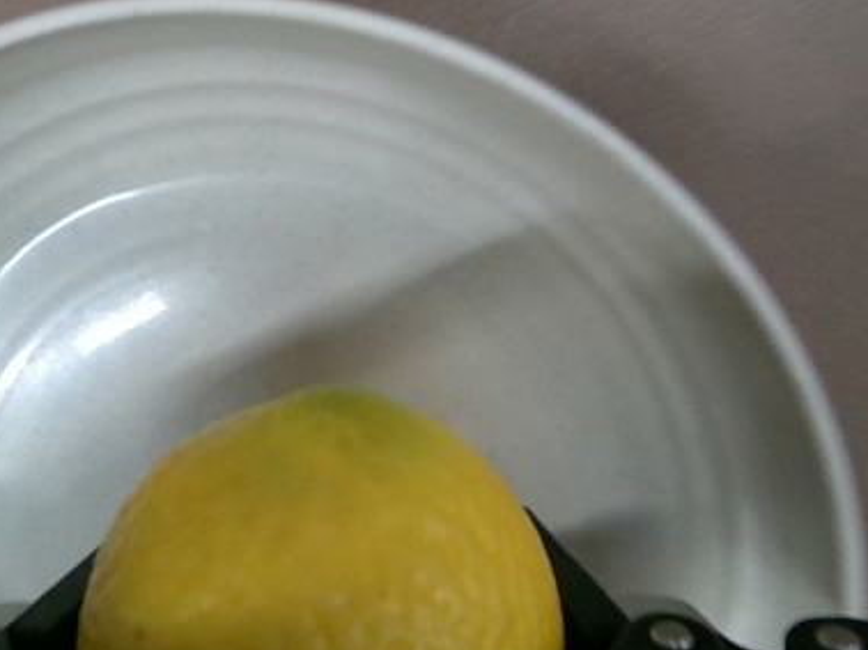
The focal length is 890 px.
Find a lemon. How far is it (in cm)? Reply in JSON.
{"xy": [322, 577], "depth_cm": 9.5}
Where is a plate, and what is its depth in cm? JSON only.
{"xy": [122, 221], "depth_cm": 14.6}
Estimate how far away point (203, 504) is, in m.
0.104
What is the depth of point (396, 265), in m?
0.143
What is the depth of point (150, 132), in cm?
13.9
